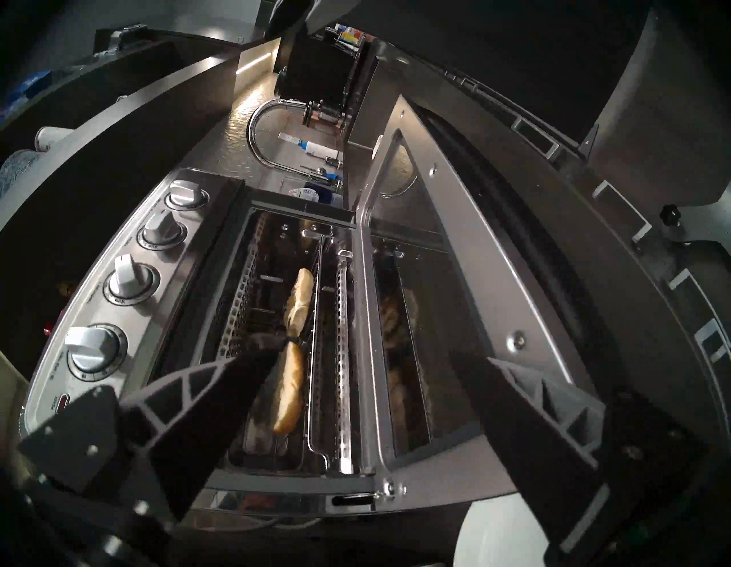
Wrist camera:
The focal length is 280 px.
The point at x=376, y=385 is how far from the camera (inches)?
I'd estimate 9.5 in.
Does the point at x=595, y=279 fall at a range of less than 10 in from the camera?
Yes
For this image, determine the depth of the point at x=273, y=127. Report lengths in inches.
Roughly 54.0 in.
Tell me the distance from the viewpoint to the point at x=335, y=172. Report lengths in inches.
Around 46.5 in.
how far away is the point at x=367, y=142 from the camera in this shot
Report lengths in inches.
The camera is 49.4 in from the point at x=367, y=142.
Can you tell how far the point at x=178, y=133 is from the camera (inches)?
It's 33.7 in away.
What's the camera depth reading for the point at x=367, y=61 (inches)?
It's roughly 47.8 in from the lens.
I'd like to know the distance between the point at x=376, y=385 and the point at x=335, y=172. Report lengths in inches.
Around 43.5 in, point to point.
